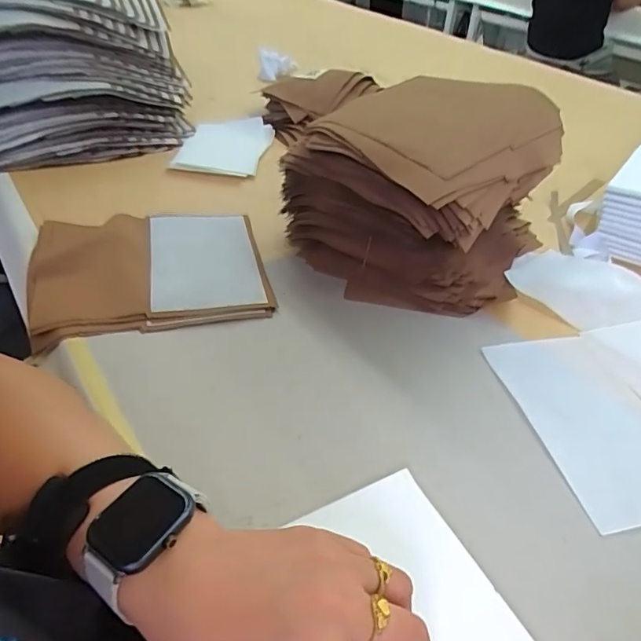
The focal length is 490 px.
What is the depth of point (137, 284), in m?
0.499
